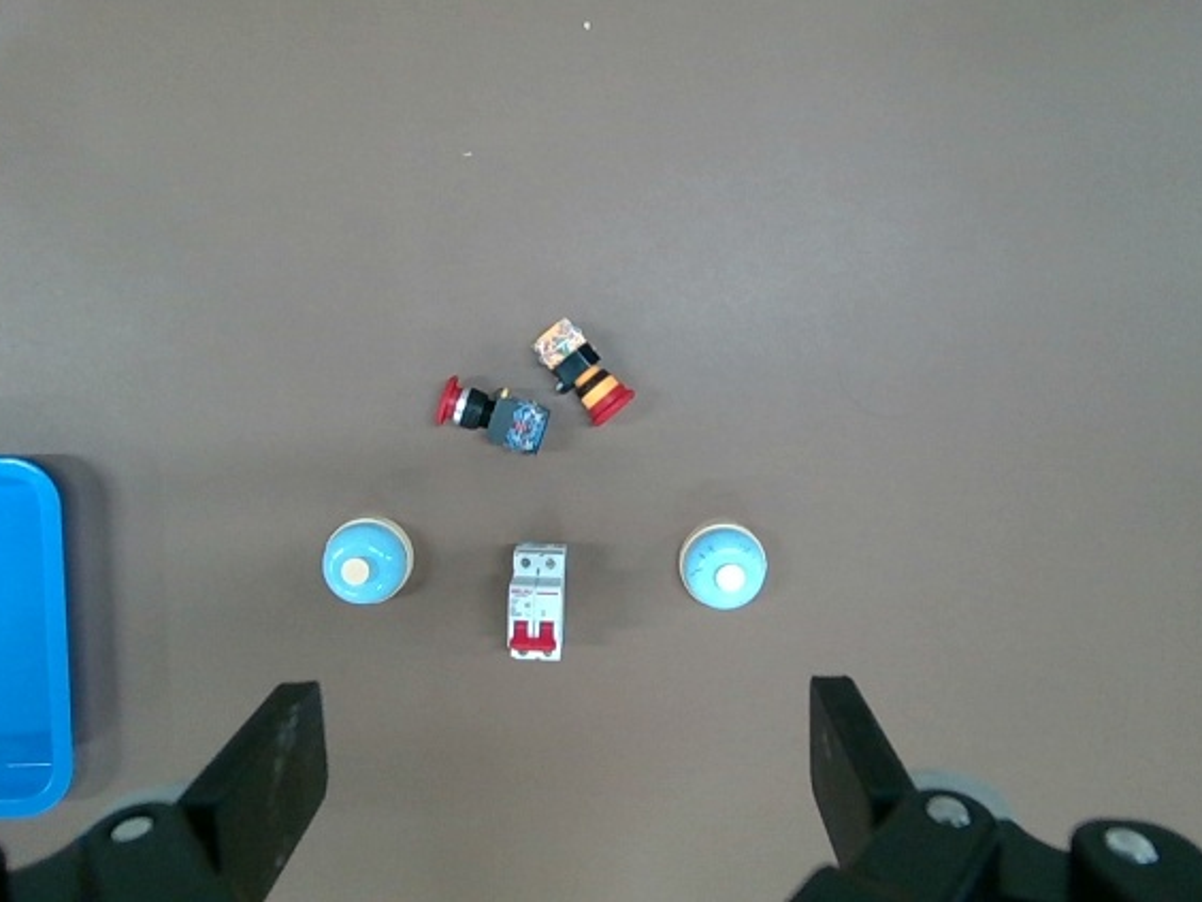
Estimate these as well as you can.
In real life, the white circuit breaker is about 0.078 metres long.
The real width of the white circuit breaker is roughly 0.036 metres.
